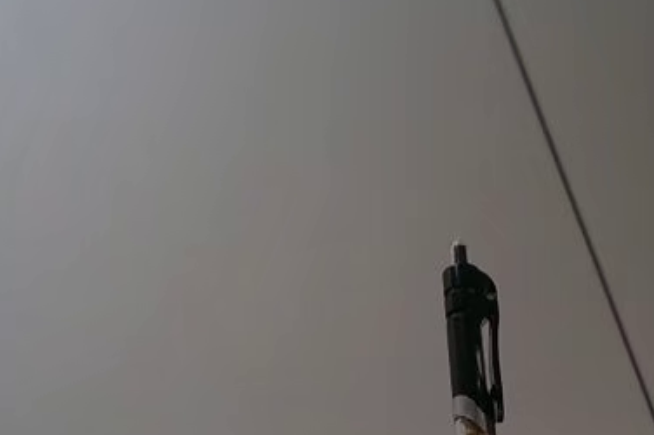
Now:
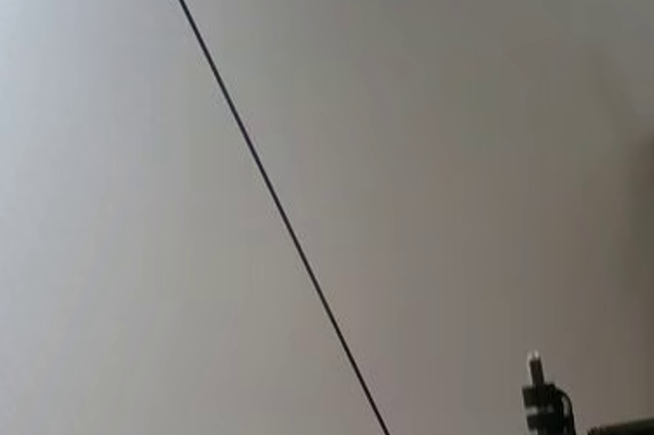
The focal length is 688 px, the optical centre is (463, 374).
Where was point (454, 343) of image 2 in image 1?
[646, 79]
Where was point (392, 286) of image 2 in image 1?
[581, 7]
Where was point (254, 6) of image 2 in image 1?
out of view
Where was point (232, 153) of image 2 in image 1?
out of view
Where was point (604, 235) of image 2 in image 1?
out of view
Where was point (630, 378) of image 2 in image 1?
out of view
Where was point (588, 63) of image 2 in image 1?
out of view
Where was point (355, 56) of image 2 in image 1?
out of view
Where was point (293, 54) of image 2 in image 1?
out of view
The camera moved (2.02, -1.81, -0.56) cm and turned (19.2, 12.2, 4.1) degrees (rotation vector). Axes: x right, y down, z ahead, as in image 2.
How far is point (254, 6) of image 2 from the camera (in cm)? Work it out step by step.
In image 1: out of view, so can't triangulate
Estimated depth ≈ 60.9 cm
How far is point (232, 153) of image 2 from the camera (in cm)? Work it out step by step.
In image 1: out of view, so can't triangulate
Estimated depth ≈ 56.8 cm
